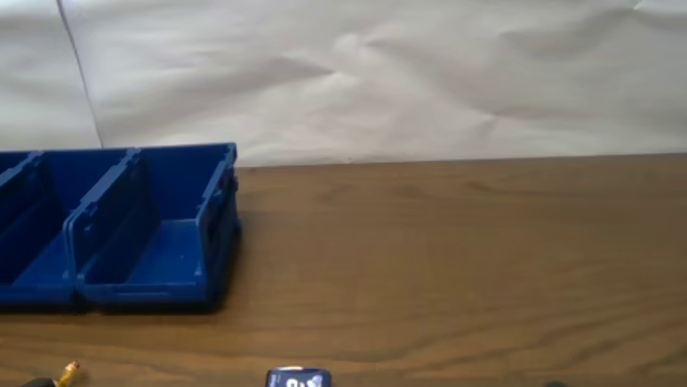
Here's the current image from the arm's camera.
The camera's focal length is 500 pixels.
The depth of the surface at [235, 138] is 59.5 centimeters.
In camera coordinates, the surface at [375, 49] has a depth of 55.0 centimeters.
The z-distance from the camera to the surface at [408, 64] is 55.9 centimeters.
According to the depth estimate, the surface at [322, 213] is 51.2 centimeters from the camera.
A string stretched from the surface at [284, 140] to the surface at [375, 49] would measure 14.6 centimeters.
